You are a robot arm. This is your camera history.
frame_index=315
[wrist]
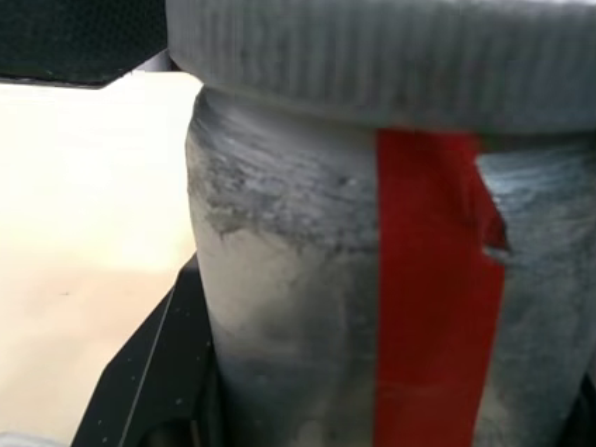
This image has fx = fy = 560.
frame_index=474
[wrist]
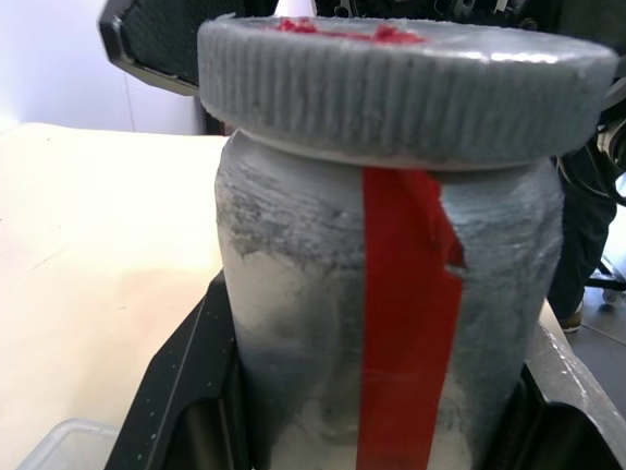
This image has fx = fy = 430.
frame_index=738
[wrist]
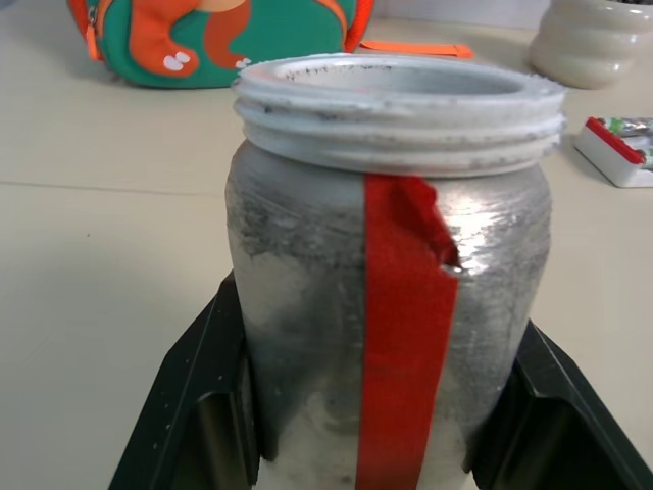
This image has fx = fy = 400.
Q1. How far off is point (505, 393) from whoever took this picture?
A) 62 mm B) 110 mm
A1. A)

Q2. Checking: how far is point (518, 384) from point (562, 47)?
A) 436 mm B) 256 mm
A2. A)

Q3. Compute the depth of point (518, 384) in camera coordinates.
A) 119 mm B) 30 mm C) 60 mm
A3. C)

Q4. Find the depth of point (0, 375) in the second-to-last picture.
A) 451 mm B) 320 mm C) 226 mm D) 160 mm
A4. C)

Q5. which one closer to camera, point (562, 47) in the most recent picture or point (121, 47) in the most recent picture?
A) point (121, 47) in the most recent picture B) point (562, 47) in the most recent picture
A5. A)

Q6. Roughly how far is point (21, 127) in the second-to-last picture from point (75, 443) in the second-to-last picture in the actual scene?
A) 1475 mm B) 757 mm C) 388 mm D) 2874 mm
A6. B)

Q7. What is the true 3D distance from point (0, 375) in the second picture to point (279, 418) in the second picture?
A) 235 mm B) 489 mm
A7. A)

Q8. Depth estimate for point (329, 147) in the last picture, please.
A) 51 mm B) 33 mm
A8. A)

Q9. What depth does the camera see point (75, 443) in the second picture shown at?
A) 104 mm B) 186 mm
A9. B)

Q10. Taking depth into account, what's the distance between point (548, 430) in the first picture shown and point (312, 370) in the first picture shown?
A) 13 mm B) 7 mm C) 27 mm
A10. C)

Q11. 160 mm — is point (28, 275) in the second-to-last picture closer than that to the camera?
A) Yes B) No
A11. B)

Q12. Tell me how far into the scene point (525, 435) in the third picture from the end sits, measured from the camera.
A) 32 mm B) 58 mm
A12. B)

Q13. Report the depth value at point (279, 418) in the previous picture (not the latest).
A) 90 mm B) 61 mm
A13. B)

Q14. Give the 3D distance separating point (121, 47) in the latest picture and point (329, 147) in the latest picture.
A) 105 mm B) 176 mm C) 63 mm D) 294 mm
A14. D)

